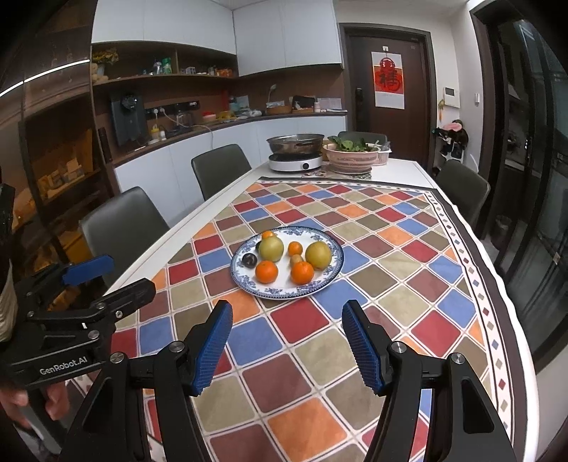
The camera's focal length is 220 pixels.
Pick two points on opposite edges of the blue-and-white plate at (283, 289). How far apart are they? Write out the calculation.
Real span ≈ 21.8 cm
Edges: (231, 274), (342, 251)
Apparent span = √((342 - 231)² + (274 - 251)²) = 113 px
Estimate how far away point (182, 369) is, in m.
0.07
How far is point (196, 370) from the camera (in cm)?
6.6
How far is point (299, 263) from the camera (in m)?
0.37
